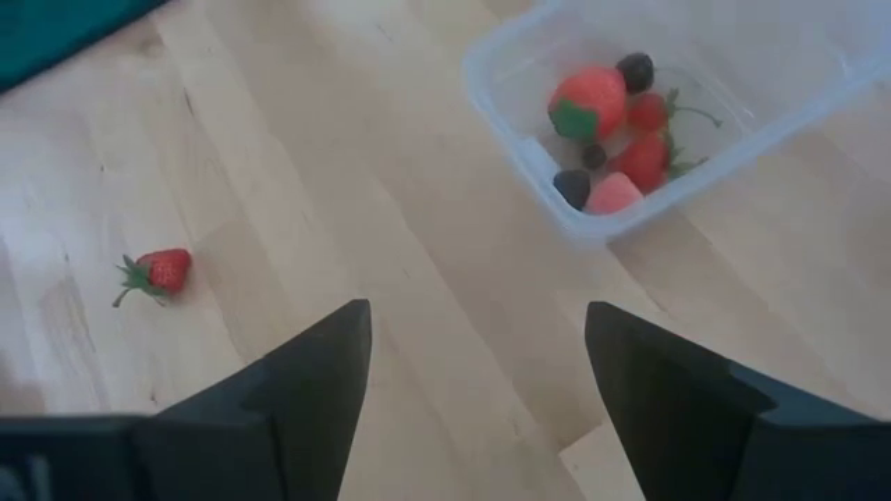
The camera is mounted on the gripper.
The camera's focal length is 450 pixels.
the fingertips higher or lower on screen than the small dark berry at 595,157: lower
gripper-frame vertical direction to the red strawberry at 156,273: down
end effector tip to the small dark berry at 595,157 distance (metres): 0.208
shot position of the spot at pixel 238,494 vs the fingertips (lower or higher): lower
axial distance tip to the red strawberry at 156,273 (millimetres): 185
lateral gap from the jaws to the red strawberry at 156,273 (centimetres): left 20.9
